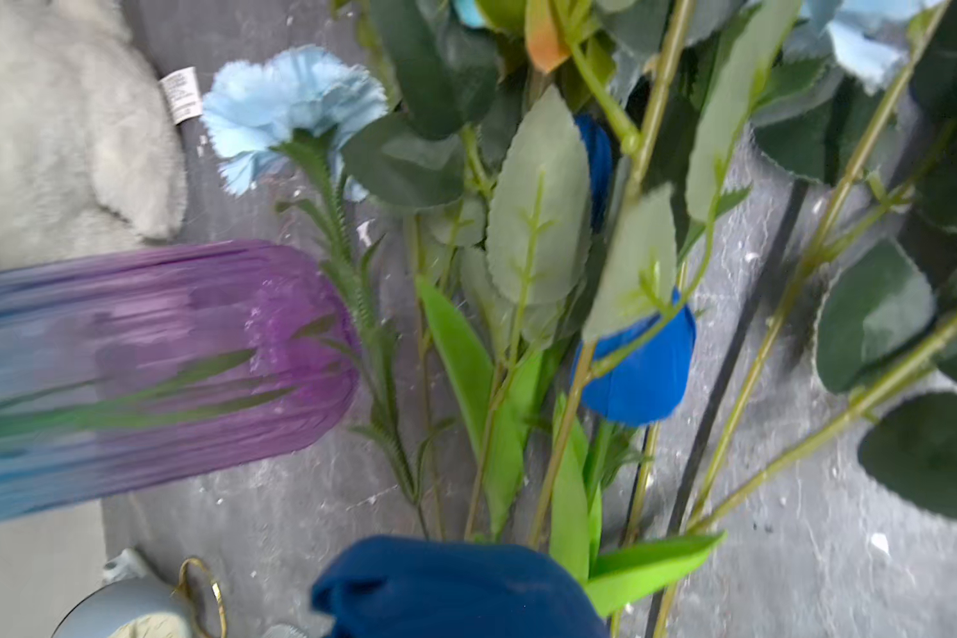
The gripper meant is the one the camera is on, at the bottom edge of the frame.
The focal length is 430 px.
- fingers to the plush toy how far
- ~308 mm
